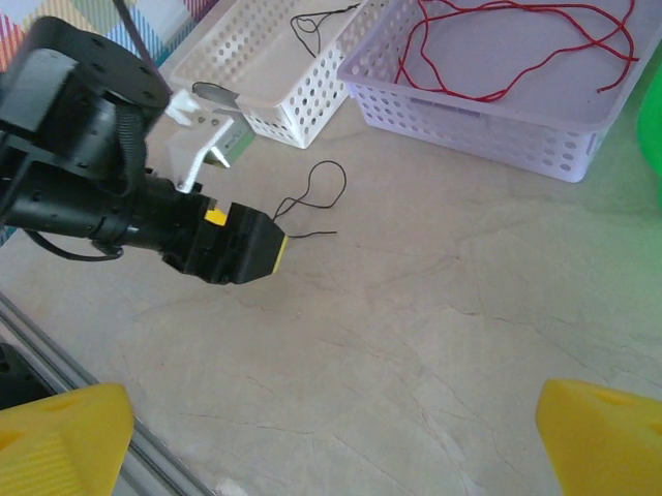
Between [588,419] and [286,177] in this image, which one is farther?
[286,177]

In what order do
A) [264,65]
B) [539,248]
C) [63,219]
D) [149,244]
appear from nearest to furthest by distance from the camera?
[63,219], [149,244], [539,248], [264,65]

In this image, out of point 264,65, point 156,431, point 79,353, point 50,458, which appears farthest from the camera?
point 264,65

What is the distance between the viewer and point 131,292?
48.1 cm

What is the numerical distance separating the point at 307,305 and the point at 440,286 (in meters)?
0.125

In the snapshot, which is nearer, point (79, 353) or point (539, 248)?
point (539, 248)

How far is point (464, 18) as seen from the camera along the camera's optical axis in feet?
1.665

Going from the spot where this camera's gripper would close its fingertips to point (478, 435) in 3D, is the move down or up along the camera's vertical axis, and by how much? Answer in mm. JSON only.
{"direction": "down", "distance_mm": 102}

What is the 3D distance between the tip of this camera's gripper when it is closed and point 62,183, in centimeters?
21.6

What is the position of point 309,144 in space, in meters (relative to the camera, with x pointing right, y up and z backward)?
(-0.020, 0.128, -0.494)

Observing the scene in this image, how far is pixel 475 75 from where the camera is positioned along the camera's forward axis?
17.98 inches

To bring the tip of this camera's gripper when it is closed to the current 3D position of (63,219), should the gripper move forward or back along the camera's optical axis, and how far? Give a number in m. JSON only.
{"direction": "forward", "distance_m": 0.145}

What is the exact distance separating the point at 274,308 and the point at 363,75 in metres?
0.268

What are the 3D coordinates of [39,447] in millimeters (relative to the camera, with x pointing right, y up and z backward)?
(-48, -33, -67)

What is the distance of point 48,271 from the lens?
55.3 centimetres

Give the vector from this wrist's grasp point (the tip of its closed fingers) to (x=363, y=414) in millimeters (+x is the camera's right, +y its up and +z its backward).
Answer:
(29, -99, -237)

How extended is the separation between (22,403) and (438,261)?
44.7 centimetres

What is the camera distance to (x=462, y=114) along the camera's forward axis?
35.3 centimetres

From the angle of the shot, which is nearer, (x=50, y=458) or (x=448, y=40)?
(x=50, y=458)

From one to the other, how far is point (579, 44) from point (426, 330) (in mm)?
351

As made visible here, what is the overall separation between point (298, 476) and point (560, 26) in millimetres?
532

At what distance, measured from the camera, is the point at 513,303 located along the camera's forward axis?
33.2cm

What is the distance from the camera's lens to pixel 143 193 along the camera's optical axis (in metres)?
0.273

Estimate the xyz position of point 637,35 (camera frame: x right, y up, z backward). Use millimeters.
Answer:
(316, 217, -409)

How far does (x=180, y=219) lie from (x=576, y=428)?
10.87 inches

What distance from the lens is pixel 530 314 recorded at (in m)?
0.323

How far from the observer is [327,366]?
0.359 metres
